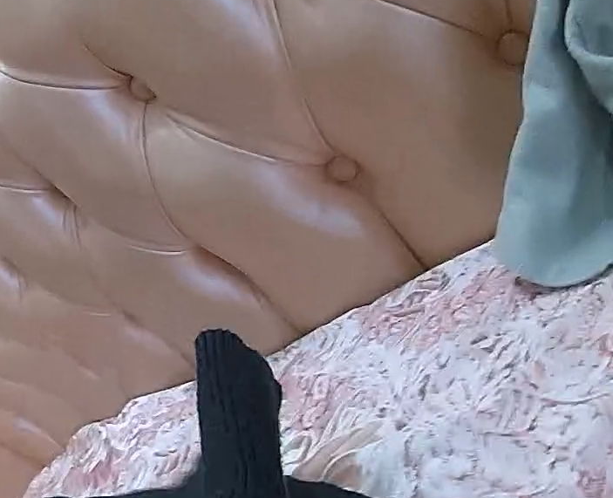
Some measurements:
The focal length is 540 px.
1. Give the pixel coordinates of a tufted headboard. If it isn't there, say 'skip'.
(x=150, y=98)
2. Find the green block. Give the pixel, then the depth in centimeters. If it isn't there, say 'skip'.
skip
